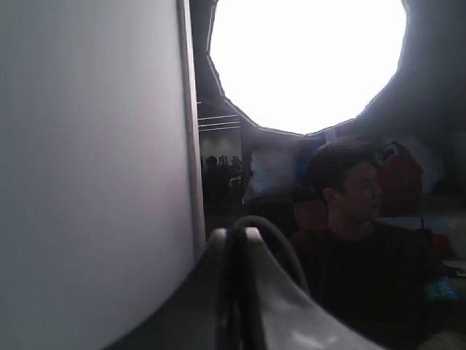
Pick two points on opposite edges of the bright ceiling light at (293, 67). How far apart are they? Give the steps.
Actual size: about 79.5 cm
Edges: (215, 67), (396, 67)
Size in pixels = 396 - 215 = 181 px
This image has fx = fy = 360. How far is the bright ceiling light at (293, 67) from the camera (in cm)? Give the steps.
Depth = focal length * actual size / size in pixels = 360 * 79.5 / 181 = 158.1 cm
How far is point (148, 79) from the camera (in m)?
1.133
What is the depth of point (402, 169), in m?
3.708
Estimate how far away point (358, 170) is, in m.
1.188
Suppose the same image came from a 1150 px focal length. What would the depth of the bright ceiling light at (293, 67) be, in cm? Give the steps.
Depth = focal length * actual size / size in pixels = 1150 * 79.5 / 181 = 505.1 cm
